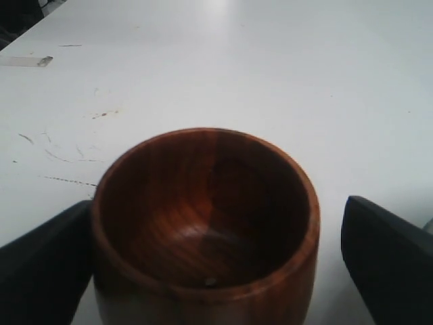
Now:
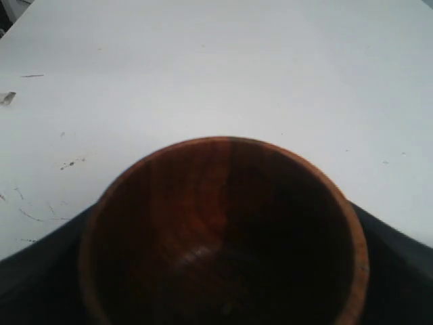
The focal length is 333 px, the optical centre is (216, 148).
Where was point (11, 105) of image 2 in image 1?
[48, 67]
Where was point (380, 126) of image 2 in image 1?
out of view
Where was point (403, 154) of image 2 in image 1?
out of view
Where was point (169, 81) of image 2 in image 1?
[207, 51]
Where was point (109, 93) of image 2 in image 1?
[146, 60]
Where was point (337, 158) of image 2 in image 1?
[398, 119]
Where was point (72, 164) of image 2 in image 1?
[104, 114]
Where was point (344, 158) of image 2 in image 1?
[406, 119]
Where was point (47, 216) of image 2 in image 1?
[74, 157]
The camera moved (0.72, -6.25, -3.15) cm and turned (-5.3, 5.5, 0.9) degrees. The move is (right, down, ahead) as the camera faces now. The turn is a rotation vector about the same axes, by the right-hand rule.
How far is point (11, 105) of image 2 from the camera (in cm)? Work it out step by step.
In image 1: (48, 67)
Lens distortion: small
With the camera's turn undone = (48, 67) rotated by (5.3, -5.5, -0.9) degrees = (-1, 31)
Shift in y = 31 - 105 = -74 px
Pixels from centre = 31 - 148 = -117 px
Depth = (focal length × move down - pixels from centre × move ahead) / shift = (333 × (-6.25) - (-117) × (-3.15)) / (-74) = (-2081.25 - 368.55) / (-74) = -2449.8 / (-74) = 33.1 cm
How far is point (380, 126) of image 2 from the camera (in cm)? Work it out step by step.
In image 1: out of view, so can't triangulate
Depth by eye ≈ 36.4 cm
